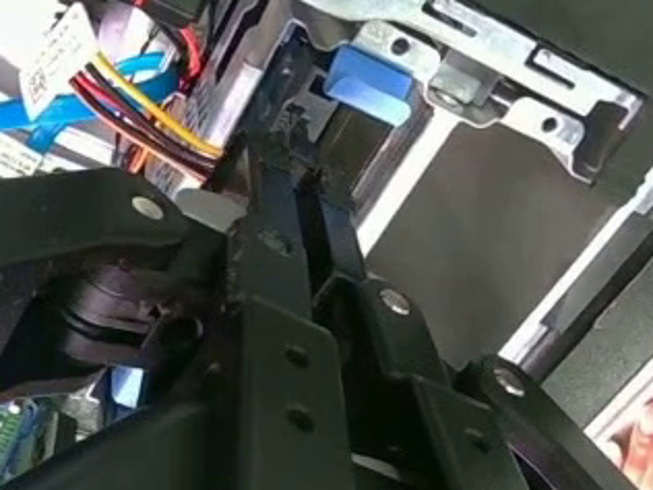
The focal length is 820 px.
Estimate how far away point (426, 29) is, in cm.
14.2
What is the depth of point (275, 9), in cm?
17.4
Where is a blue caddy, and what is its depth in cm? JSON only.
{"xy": [364, 85], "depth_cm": 15.3}
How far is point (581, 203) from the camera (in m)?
0.186
